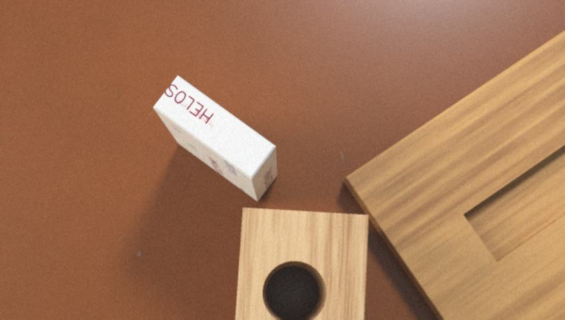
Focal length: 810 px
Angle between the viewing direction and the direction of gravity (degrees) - 9°
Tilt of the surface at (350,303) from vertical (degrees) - 90°
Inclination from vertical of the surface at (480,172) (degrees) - 90°
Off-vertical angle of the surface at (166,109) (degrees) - 90°
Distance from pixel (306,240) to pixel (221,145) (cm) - 5.4 centimeters
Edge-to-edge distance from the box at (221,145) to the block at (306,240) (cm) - 1.0 centimeters
